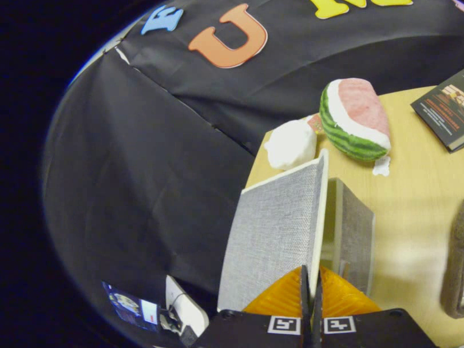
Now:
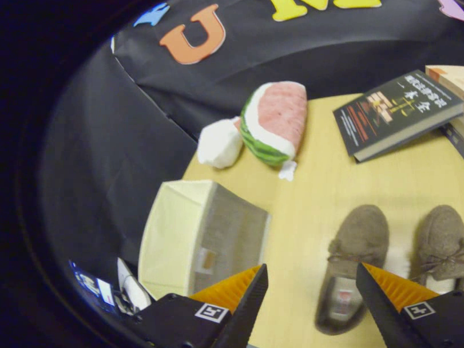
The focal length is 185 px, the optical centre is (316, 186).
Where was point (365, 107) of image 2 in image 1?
[444, 99]
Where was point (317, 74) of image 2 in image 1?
[372, 71]
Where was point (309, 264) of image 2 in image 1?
[428, 253]
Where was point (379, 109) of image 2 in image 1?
[459, 101]
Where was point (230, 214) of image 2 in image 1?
[355, 216]
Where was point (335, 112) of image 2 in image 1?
[413, 105]
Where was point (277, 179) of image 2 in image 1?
[372, 176]
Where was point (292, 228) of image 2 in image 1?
[406, 224]
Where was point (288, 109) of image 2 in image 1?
[373, 103]
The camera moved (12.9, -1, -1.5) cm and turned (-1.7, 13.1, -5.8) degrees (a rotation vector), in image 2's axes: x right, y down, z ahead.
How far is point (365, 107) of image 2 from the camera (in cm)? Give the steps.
Match in image 1: (444, 99)
Lens distortion: too large to triangulate
Depth by eye ≈ 36.8 cm
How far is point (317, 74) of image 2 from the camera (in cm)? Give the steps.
Match in image 1: (372, 71)
Lens distortion: too large to triangulate
Depth by eye ≈ 52.4 cm
